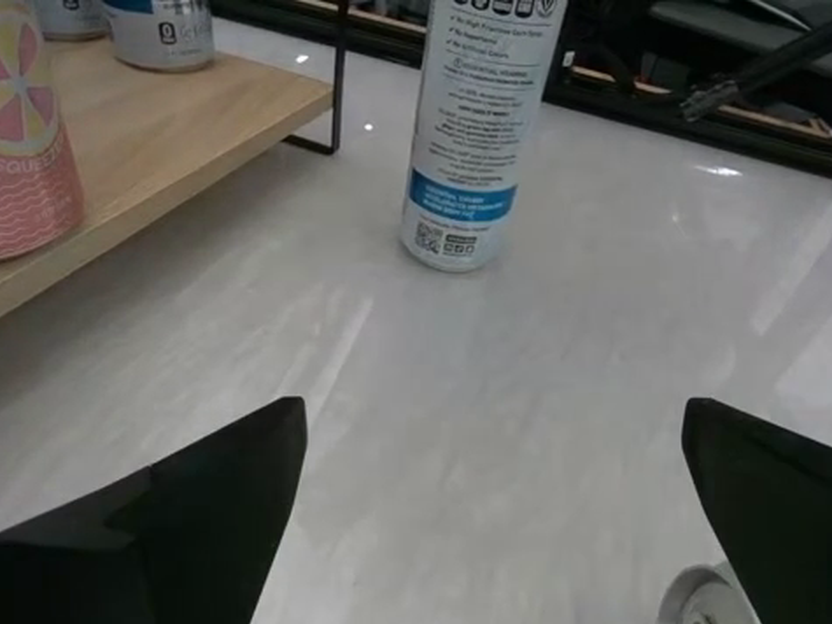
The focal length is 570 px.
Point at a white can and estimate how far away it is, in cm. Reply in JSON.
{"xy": [160, 28], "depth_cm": 30.8}
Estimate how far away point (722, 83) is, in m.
0.513
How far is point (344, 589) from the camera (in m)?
0.169
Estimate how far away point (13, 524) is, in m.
0.164
